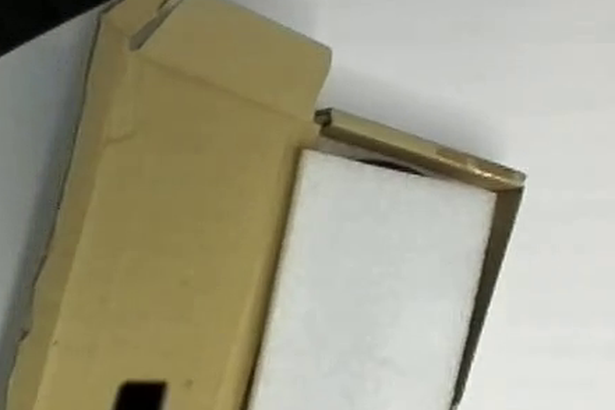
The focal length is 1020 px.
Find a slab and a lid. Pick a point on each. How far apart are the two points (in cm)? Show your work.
Slab: at (370, 368), depth ≈ 54.1 cm
Lid: at (176, 243), depth ≈ 49.4 cm
Gap across the image ≈ 11.8 cm
Depth gap = 54.1 − 49.4 = 4.7 cm
Distance = √(gap across the image² + depth gap²) = √(11.8² + 4.7²) = 12.7 cm
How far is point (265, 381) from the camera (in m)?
0.53
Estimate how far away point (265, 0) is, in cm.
55.4
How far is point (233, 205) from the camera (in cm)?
50.9
